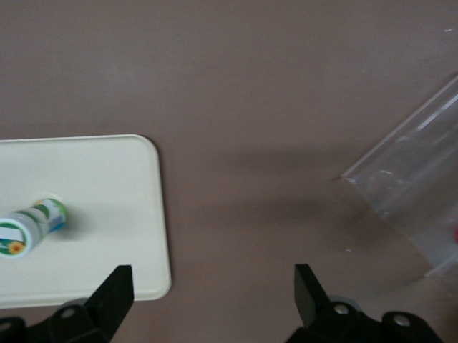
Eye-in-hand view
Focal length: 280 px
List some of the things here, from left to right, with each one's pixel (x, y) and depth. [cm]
white plastic bottle: [21, 231]; 33.9 cm
white tray: [109, 187]; 41.3 cm
clear plastic container: [410, 178]; 42.5 cm

